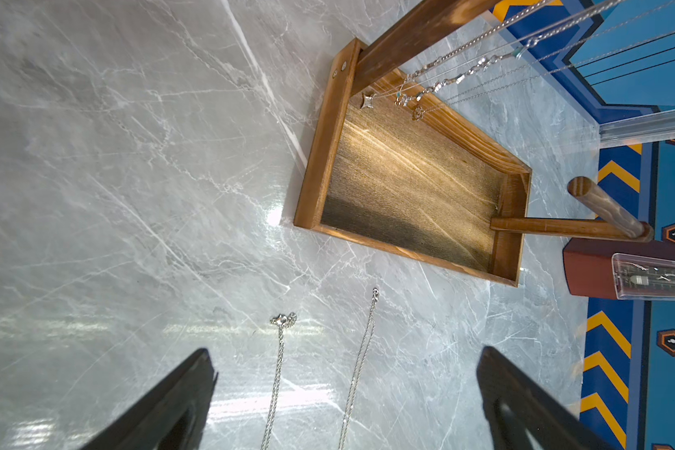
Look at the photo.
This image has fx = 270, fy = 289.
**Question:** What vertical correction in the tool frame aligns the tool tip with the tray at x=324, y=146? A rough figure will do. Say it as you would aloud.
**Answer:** Up: three centimetres

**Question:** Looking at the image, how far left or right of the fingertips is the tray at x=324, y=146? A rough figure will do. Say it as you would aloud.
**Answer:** Left: two centimetres

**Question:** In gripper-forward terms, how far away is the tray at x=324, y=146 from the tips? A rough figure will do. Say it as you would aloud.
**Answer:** Fifteen centimetres

